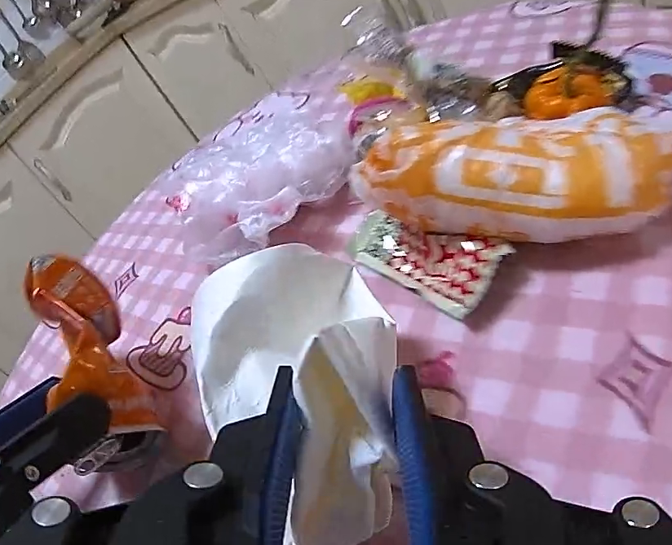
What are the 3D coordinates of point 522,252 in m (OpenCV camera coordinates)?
(0.074, -0.008, 0.191)

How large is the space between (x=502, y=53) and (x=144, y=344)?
28.6 centimetres

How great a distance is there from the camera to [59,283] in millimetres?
200

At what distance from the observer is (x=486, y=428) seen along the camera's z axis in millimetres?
152

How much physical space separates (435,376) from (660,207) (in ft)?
0.331

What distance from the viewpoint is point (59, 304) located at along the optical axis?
0.639 feet

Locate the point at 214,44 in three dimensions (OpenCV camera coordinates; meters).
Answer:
(-0.284, -0.529, 1.064)

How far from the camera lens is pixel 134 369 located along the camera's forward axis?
0.259 meters

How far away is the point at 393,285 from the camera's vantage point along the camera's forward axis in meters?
0.212

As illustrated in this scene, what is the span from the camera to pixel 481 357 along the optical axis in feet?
0.560

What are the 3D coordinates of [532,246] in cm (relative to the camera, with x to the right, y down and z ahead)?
(7.8, -1.0, 19.0)

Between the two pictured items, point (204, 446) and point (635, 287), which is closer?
point (635, 287)

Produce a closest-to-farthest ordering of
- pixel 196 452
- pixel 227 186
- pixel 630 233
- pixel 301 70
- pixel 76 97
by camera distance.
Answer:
pixel 630 233
pixel 196 452
pixel 227 186
pixel 301 70
pixel 76 97

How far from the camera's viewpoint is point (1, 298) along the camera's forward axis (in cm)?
103.1

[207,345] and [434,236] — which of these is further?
[434,236]

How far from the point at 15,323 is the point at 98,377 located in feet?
3.763

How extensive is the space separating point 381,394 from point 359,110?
172mm

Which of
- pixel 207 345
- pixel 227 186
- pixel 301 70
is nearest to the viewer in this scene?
pixel 207 345

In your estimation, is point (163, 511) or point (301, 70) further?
point (301, 70)

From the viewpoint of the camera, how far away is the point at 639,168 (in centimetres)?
14.5

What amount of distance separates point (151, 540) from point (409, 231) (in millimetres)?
171

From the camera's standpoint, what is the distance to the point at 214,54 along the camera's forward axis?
1094mm

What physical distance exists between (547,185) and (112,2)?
182.1 centimetres
